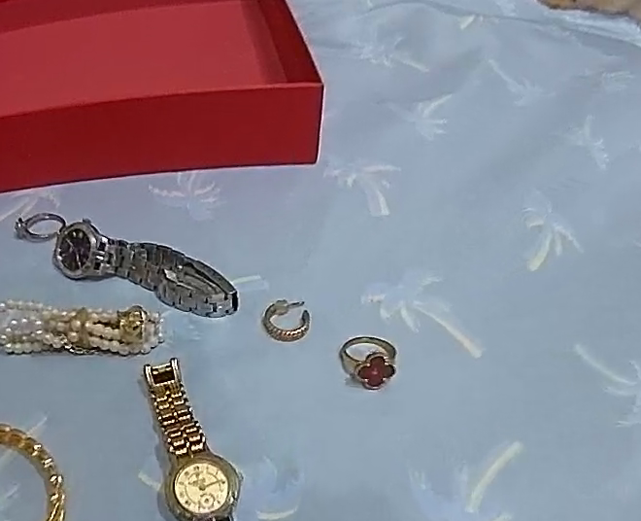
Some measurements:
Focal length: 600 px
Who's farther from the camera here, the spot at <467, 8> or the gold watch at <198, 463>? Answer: the spot at <467, 8>
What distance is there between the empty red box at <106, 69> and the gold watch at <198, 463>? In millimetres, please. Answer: around 314 mm
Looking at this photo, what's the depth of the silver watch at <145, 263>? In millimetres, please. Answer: around 241 mm
